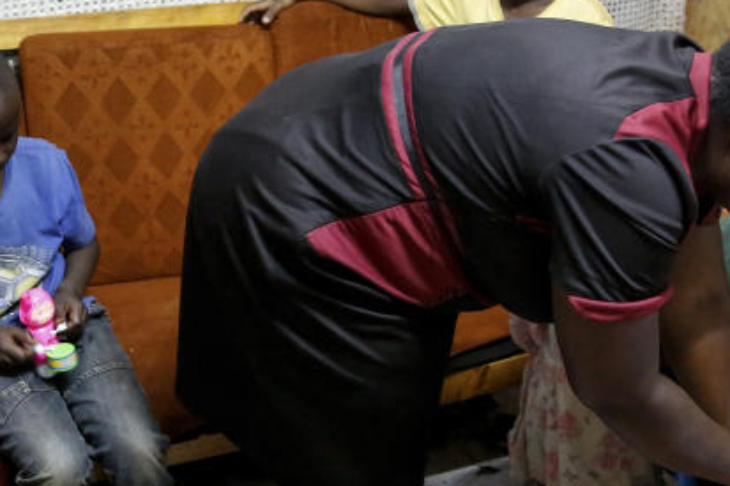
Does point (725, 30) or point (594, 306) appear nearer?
point (594, 306)

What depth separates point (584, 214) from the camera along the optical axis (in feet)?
4.05

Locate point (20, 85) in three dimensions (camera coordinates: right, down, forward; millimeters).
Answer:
(-828, -378, 2513)

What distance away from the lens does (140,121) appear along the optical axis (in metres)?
2.56

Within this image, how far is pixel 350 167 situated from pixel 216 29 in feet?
4.29

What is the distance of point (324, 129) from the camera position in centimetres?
151

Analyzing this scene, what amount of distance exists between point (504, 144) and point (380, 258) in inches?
11.3

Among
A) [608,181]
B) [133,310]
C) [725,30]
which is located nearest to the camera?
[608,181]

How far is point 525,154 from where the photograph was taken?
50.6 inches

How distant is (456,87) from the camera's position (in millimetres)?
1377

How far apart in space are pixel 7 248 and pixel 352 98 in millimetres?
937

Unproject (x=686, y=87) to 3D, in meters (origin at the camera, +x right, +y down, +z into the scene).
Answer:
(0.37, -0.18, 1.28)

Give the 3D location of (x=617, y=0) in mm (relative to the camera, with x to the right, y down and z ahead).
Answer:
(767, -740, 3350)

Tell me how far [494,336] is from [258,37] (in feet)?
3.15

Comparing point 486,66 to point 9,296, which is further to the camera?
point 9,296

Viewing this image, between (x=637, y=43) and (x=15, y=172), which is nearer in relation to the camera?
(x=637, y=43)

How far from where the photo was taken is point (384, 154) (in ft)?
4.77

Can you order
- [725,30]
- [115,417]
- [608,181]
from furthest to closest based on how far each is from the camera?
[725,30] > [115,417] > [608,181]

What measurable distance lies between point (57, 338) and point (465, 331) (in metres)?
0.92

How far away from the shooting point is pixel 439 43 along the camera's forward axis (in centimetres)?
145

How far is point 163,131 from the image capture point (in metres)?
2.59

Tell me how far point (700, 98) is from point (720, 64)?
1.8 inches

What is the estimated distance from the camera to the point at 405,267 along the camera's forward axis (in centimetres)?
151
